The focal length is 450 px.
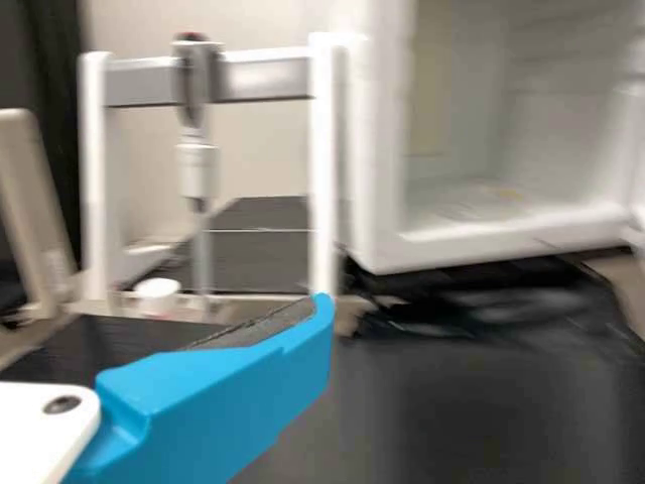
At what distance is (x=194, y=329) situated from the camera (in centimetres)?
50.0

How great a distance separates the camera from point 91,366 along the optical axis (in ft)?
1.455

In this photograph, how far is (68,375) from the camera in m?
0.431

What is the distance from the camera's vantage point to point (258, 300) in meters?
0.568

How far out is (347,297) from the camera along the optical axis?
1.787 ft

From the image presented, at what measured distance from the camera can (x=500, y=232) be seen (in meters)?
0.481

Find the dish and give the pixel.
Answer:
[479,202]

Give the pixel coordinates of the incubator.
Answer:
[378,227]
